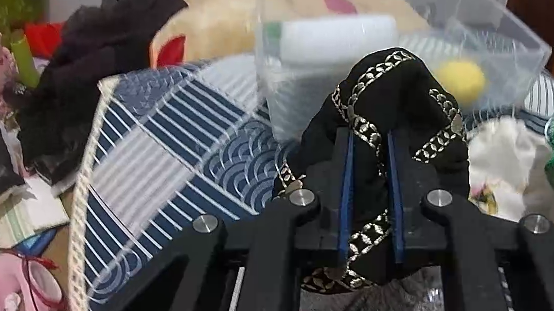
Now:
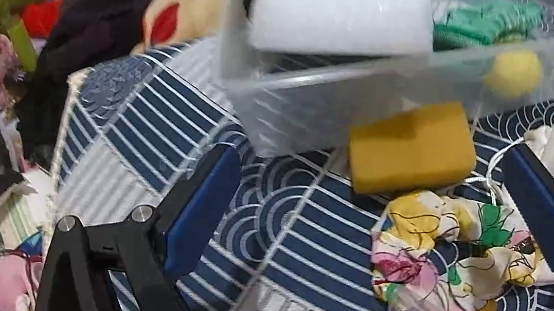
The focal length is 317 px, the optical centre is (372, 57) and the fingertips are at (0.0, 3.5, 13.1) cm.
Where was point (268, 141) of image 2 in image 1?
[281, 129]
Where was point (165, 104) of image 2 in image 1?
[197, 103]
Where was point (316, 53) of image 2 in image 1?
[323, 60]
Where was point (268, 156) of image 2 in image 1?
[282, 140]
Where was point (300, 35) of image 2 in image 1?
[312, 51]
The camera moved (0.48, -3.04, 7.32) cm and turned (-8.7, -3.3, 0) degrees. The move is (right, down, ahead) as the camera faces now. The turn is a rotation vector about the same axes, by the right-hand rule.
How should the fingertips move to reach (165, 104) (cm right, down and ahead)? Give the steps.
Same point in image 1: (197, 103)
Lens distortion: too large to triangulate
Depth by eye ≈ 18.5 cm
Right of the camera ≈ -14.4 cm
Down from the camera ≈ 3.3 cm
From the fingertips = (right, down, depth) − fingertips = (-14.4, 3.3, 18.5) − (0.0, 3.5, 13.1) = (-14.4, -0.2, 5.4) cm
Between the fingers? no
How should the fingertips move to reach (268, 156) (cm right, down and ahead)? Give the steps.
Same point in image 1: (282, 140)
Lens distortion: small
Without the rotation = (282, 140) rotated by (8.7, 3.3, 0) degrees = (304, 89)
Disparity in y = 89 − 156 = -67 px
Pixels from centre = 89 − 57 = 32 px
Depth = (focal length × move down − pixels from centre × move ahead) ÷ disparity = (317 × (-3.04) − 32 × 7.32) ÷ (-67) = (-963.68 − 234.24) ÷ (-67) = -1197.92 ÷ (-67) = 17.9 cm
Right of the camera ≈ -6.3 cm
Down from the camera ≈ 6.0 cm
From the fingertips = (right, down, depth) − fingertips = (-6.3, 6.0, 17.9) − (0.0, 3.5, 13.1) = (-6.3, 2.5, 4.8) cm
Between the fingers? no
